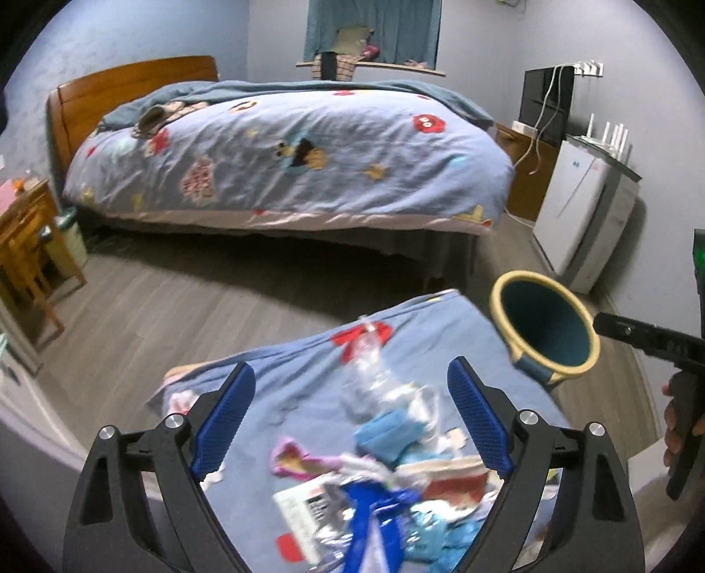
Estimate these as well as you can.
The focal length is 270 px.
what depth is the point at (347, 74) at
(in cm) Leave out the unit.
223.7
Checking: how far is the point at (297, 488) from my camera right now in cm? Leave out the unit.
21.9
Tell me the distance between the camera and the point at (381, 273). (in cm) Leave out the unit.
87.8
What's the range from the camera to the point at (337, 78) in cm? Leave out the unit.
227.4
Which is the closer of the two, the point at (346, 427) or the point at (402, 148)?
point at (346, 427)
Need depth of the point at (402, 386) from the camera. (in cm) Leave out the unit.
29.2
